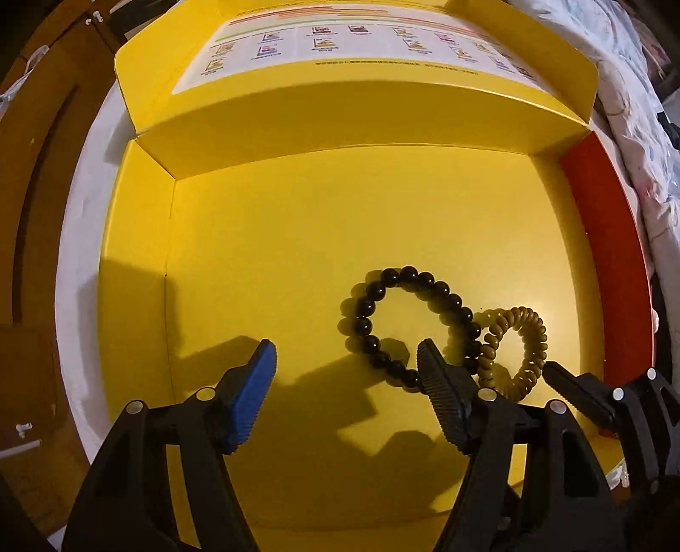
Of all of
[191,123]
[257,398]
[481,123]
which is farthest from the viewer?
[481,123]

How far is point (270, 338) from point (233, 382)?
52 mm

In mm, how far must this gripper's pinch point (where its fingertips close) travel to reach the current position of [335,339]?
4

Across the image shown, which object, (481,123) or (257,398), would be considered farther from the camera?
(481,123)

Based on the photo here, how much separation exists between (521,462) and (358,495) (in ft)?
0.366

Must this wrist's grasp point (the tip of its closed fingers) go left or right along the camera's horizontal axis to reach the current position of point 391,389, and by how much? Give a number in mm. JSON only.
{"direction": "right", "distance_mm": 26}

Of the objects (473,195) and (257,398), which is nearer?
(257,398)

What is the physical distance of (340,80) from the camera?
103 mm

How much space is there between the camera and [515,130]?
0.131m

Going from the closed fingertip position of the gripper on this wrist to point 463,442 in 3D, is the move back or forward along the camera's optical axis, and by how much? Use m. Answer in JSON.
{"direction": "back", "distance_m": 0.070}

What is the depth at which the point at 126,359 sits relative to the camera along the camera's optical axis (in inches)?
3.65

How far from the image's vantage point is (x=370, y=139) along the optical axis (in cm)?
14.7

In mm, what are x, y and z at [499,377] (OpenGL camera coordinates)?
(89, -57, -121)

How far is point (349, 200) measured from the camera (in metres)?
0.145

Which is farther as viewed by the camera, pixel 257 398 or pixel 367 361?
pixel 367 361

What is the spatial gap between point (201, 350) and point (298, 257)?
7.7cm

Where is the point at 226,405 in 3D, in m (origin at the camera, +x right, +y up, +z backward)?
(-0.036, -0.040, -0.069)

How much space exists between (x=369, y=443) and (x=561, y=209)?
21.2cm

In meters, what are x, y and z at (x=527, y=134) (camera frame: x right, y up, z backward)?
(0.134, 0.102, -0.133)

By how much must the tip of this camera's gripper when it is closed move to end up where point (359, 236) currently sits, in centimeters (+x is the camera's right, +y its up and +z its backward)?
(1.0, 5.7, -1.0)

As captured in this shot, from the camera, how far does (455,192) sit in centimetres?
14.6

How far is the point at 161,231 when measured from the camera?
0.135 meters

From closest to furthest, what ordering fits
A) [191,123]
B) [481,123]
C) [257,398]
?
1. [257,398]
2. [191,123]
3. [481,123]

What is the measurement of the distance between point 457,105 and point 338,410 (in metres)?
0.182

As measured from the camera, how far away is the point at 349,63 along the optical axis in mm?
108

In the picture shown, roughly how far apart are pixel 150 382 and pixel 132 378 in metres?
0.014

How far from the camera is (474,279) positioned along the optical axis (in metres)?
0.135
